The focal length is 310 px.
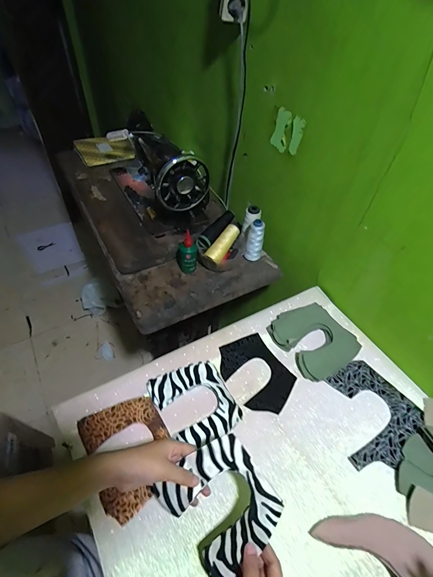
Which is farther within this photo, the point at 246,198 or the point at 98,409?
the point at 246,198

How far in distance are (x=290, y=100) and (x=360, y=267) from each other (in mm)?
381

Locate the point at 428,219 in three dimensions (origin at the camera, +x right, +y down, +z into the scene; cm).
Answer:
(33.0, -10.8, 48.5)

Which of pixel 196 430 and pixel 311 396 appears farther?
pixel 311 396

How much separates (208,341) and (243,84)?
1.943 feet

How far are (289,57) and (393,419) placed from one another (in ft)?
2.357

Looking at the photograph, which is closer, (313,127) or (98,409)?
(98,409)

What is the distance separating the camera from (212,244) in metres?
0.768

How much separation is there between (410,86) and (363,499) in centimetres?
61.5

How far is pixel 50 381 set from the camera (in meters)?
1.308

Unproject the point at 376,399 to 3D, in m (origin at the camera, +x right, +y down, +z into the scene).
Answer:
(0.301, 0.208, 0.588)

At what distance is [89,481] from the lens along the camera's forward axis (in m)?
0.363

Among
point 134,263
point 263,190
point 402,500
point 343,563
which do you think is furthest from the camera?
point 263,190

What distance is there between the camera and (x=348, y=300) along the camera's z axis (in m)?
0.699

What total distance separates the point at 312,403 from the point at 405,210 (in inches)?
14.67

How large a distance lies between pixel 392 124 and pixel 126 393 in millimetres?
634

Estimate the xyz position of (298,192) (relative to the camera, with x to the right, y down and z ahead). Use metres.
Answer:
(0.195, -0.228, 0.741)

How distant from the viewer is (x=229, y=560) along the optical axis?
390 millimetres

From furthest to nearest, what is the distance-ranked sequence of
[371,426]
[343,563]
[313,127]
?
[313,127], [371,426], [343,563]

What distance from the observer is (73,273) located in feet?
5.609

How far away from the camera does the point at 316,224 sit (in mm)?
704

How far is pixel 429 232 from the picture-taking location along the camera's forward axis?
49.2 centimetres

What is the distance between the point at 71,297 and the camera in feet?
5.235
